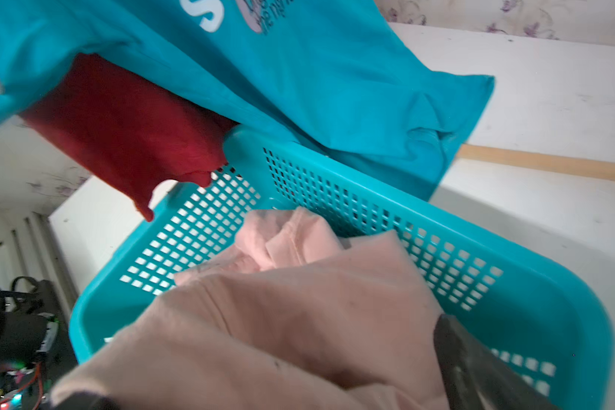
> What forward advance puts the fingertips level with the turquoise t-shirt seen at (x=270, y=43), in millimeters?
223
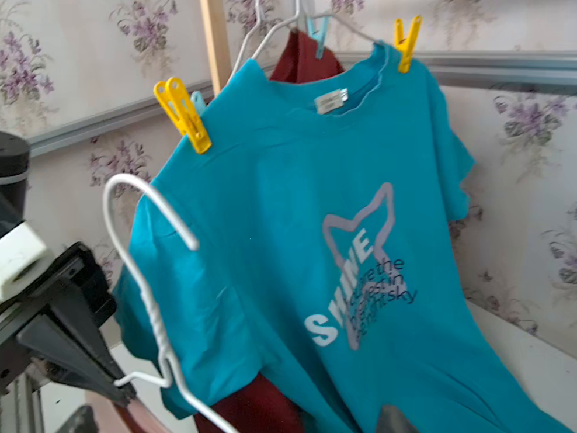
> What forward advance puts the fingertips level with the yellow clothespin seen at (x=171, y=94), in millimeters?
208
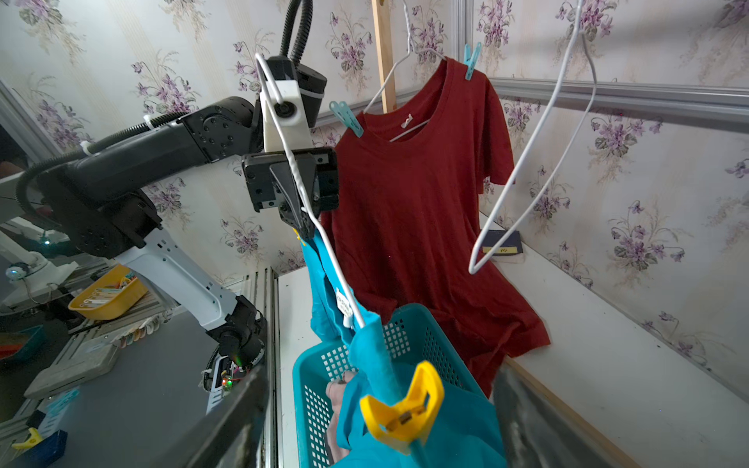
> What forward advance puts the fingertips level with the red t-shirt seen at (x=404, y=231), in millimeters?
370
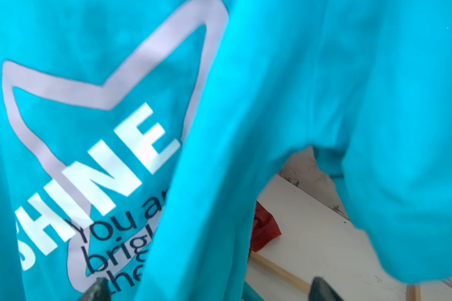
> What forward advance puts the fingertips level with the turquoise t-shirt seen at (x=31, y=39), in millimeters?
73
